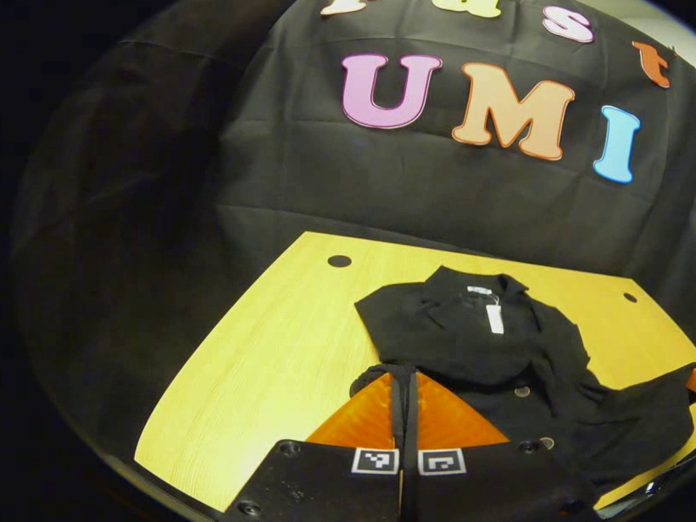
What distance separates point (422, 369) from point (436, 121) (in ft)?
2.243

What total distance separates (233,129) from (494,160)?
0.861m

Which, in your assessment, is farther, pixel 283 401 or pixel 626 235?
pixel 626 235

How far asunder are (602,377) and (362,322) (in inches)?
16.61

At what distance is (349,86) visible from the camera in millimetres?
645

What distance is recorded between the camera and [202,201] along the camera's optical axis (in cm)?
81.2

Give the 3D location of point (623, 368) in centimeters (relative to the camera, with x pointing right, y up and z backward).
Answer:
(46.4, -22.6, -23.9)

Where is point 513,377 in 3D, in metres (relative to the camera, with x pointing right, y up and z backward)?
(0.188, -0.162, -0.247)

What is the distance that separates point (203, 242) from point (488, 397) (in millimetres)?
949

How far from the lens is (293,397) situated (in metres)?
0.277

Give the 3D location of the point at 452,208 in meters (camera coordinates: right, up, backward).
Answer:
(0.297, 0.177, -0.719)

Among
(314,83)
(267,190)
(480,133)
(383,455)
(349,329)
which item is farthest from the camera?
(267,190)

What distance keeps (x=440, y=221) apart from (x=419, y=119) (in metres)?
0.349

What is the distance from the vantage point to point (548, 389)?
0.222 metres

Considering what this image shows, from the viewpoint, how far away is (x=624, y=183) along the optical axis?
43.6 cm

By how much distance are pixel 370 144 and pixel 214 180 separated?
0.575 meters

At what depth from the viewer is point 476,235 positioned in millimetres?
729

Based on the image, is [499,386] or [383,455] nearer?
[383,455]

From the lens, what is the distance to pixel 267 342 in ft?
1.182

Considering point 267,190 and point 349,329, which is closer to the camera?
point 349,329

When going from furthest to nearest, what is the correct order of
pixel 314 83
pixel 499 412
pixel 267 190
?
pixel 267 190 → pixel 314 83 → pixel 499 412

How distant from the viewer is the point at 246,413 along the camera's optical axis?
249 mm

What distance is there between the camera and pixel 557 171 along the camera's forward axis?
21.16 inches
